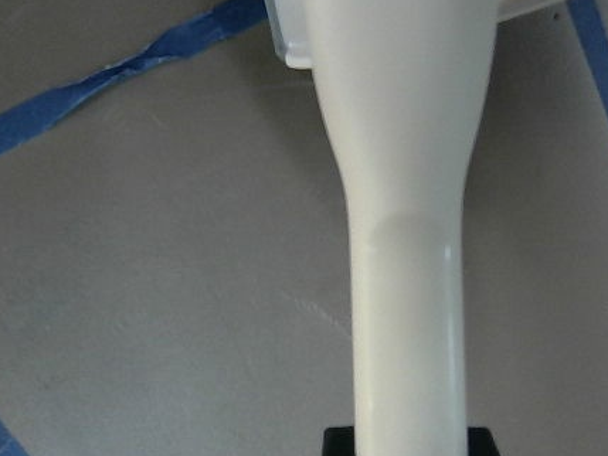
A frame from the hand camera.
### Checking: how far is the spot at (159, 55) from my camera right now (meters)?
About 0.202 meters.

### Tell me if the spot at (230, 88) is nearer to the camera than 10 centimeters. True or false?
False.

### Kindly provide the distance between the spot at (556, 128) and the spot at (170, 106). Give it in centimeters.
About 13.0 centimeters.

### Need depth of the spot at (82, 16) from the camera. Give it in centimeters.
About 19.7 centimeters.

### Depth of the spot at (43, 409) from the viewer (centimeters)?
About 21.8 centimeters.

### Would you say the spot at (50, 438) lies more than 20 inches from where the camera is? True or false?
False.

